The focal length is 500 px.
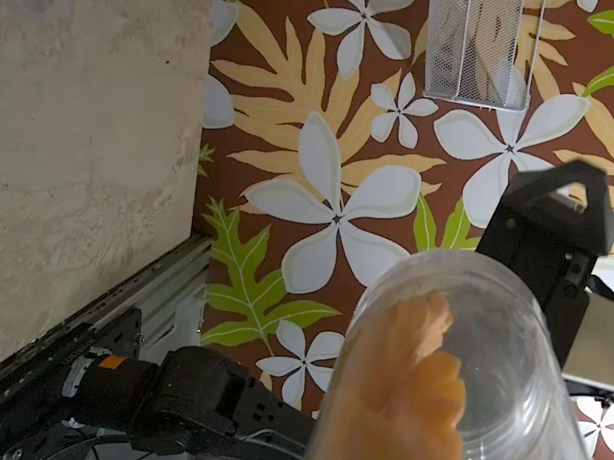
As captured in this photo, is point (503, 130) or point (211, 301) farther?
point (211, 301)

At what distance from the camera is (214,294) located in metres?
0.851

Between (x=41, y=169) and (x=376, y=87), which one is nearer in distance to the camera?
(x=41, y=169)

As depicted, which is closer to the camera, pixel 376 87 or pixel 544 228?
pixel 544 228

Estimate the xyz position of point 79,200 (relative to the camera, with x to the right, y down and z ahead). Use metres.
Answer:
(-0.187, -0.024, 0.505)

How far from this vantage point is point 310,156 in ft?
2.498

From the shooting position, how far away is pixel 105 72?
19.62 inches

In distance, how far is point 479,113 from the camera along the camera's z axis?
680 millimetres

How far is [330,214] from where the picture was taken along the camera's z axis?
0.773 m

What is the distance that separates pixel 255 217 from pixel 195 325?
181 millimetres

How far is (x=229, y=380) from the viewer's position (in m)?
0.527

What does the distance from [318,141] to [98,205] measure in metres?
0.317

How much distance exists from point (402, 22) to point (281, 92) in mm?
194

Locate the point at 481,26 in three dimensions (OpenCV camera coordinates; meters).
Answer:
(0.240, -0.265, 0.652)

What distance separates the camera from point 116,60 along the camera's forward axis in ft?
1.669

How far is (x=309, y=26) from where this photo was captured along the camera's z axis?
71.7cm

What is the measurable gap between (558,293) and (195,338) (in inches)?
26.92

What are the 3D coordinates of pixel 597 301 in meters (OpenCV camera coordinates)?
(0.155, 0.037, 0.239)

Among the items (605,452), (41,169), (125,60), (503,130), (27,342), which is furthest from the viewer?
(605,452)

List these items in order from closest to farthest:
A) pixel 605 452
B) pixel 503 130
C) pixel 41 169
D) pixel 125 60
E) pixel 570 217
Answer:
pixel 570 217, pixel 41 169, pixel 125 60, pixel 503 130, pixel 605 452

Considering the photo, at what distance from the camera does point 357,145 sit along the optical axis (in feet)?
2.424

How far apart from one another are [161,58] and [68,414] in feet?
1.101

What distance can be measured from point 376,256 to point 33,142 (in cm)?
45.9
